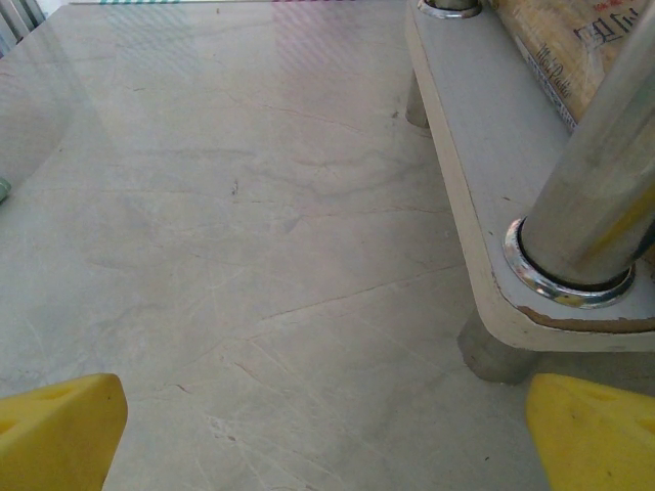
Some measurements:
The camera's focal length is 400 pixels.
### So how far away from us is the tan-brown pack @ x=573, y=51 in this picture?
131 mm.

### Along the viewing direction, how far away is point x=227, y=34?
337 mm.

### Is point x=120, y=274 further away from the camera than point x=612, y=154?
Yep.

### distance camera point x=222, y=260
187 mm.

